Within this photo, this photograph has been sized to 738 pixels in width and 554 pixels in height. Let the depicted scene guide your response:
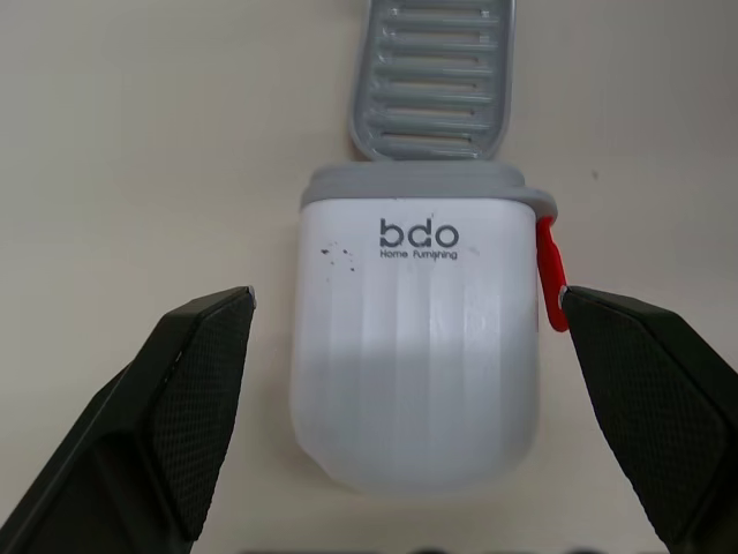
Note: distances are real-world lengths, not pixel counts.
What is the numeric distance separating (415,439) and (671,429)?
1.82 inches

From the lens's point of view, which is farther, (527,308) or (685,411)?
(527,308)

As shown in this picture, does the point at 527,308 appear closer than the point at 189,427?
No

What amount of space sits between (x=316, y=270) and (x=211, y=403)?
0.04 meters

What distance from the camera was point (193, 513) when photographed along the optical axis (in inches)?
2.66

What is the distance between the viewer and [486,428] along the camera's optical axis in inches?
3.67

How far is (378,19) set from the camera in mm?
164

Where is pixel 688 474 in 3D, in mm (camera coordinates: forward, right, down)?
(63, 44, 28)

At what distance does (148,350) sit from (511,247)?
0.253ft

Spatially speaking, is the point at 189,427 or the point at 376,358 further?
the point at 376,358

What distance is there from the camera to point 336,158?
153 mm

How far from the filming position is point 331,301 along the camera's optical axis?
0.342ft

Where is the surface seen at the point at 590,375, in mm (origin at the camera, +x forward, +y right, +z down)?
(91, 44, 21)

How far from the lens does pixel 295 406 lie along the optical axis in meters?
0.10

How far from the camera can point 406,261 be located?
0.10 metres

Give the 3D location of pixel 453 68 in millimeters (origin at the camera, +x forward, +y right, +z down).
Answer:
(155, 28, -70)

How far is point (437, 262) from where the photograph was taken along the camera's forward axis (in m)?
0.10

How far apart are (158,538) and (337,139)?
126 mm

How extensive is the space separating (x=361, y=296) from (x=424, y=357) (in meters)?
0.02

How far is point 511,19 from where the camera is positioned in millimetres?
160

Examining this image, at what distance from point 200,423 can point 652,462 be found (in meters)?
0.07
